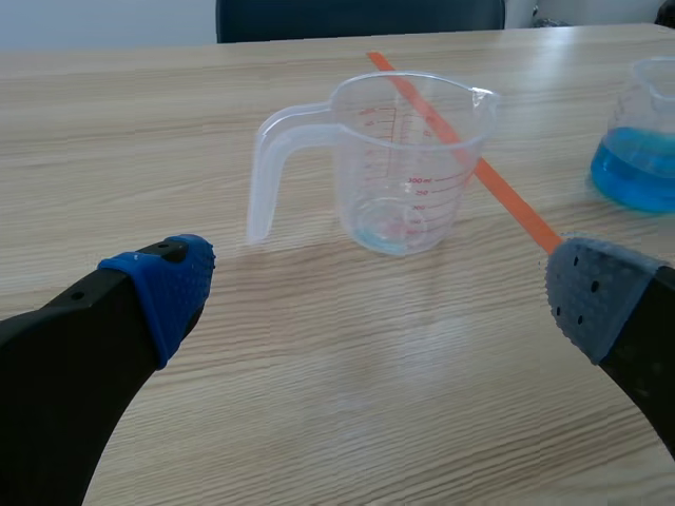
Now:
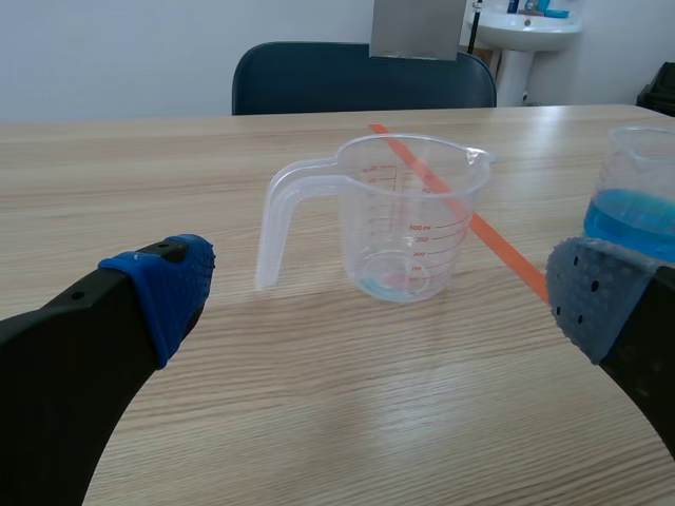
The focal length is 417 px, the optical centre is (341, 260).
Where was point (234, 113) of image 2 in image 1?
[220, 40]
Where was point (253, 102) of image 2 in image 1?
[240, 27]
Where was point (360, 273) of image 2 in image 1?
[356, 225]
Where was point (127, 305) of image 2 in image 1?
on the gripper
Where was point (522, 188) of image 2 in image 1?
[528, 124]
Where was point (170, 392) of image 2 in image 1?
hidden
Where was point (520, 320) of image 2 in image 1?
[520, 272]
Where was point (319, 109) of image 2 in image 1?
[311, 34]
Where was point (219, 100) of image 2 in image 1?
[203, 24]
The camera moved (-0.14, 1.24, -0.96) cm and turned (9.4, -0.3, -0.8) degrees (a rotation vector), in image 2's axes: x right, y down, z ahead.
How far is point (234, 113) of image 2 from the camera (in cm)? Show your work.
In image 1: (220, 40)
Lens distortion: small
Corrected for the turn = (220, 40) rotated by (-9.4, 0.3, 0.8) degrees = (233, 120)
Shift in y = 120 - 113 = 7 px, too small to triangulate
Estimated depth ~ 62.6 cm
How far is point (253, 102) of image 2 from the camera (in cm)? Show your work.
In image 1: (240, 27)
Lens distortion: small
Corrected for the turn = (240, 27) rotated by (-9.4, 0.3, 0.8) degrees = (252, 109)
Shift in y = 109 - 102 = 7 px, too small to triangulate
Estimated depth ~ 62.3 cm
